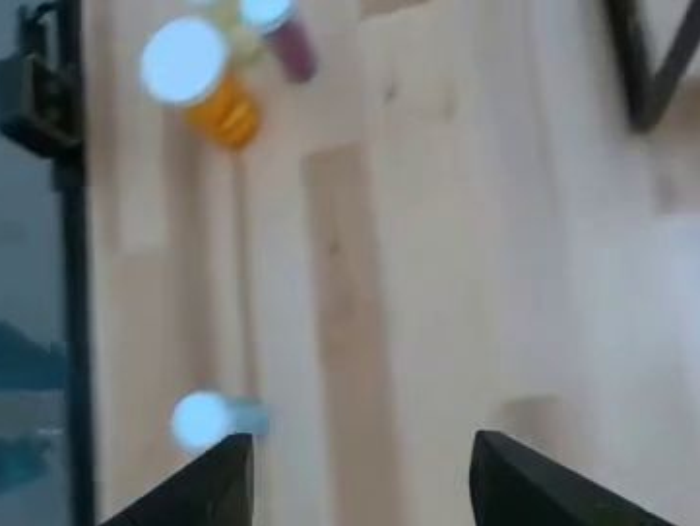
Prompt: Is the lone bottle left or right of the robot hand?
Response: Left, as far as I can tell.

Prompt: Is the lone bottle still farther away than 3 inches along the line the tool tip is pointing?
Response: Yes

